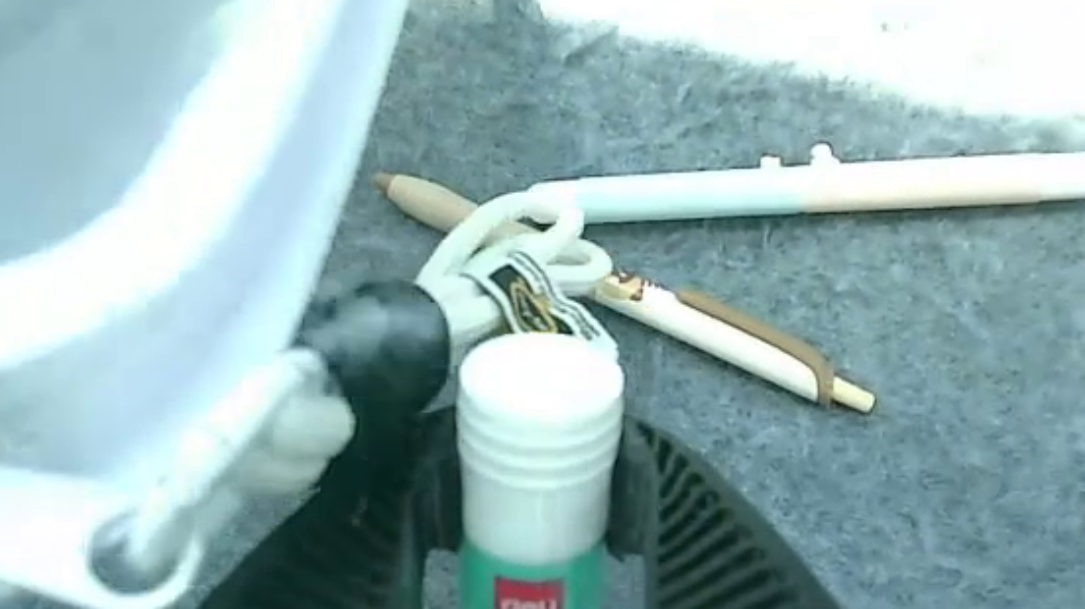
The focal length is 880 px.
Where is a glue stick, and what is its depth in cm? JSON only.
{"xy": [541, 393], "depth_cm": 11.2}
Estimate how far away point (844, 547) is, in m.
0.240
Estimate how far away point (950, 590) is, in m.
0.238
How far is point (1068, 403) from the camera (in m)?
0.226
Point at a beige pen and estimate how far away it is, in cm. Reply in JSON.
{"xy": [694, 319], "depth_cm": 22.8}
